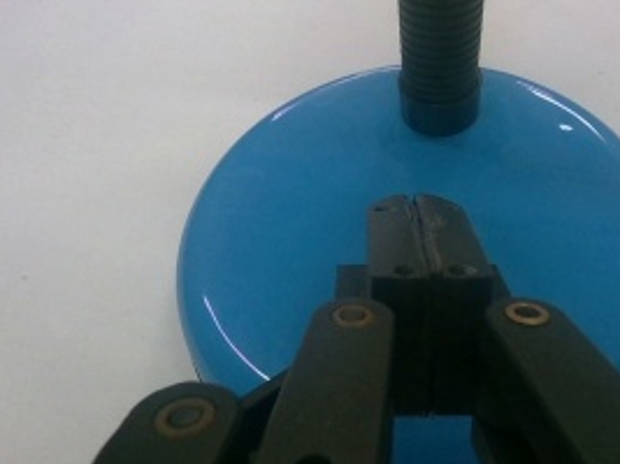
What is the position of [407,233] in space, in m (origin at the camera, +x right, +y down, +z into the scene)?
(0.019, 0.000, 0.096)

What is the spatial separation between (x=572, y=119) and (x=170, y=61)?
0.587 feet

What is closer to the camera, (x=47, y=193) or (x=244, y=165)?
(x=244, y=165)

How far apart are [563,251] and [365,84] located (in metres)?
0.09

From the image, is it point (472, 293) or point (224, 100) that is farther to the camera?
point (224, 100)

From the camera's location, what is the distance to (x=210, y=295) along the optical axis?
136 mm

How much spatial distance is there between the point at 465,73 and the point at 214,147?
0.10 meters

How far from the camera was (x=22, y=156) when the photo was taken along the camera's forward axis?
0.725ft

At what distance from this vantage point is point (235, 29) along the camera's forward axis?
251 millimetres

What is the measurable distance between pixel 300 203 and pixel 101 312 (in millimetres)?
75

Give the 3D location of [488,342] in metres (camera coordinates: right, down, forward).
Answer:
(0.026, 0.016, 0.070)

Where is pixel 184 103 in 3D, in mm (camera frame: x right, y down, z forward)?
(-52, -55, 224)

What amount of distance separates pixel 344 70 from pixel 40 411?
0.542 ft

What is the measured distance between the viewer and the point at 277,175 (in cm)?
15.4

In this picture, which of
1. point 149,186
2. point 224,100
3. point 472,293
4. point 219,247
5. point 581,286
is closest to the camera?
point 472,293

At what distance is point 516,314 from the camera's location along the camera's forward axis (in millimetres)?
72

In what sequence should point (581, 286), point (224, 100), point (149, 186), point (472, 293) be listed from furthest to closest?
point (224, 100) > point (149, 186) > point (581, 286) > point (472, 293)

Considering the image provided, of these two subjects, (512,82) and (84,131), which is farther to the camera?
(84,131)

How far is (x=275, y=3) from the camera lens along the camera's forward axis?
0.851ft

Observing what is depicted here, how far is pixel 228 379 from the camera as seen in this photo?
4.86 inches

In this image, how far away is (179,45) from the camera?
0.822 ft

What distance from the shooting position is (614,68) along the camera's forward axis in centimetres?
19.1

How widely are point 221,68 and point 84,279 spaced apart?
11.2cm
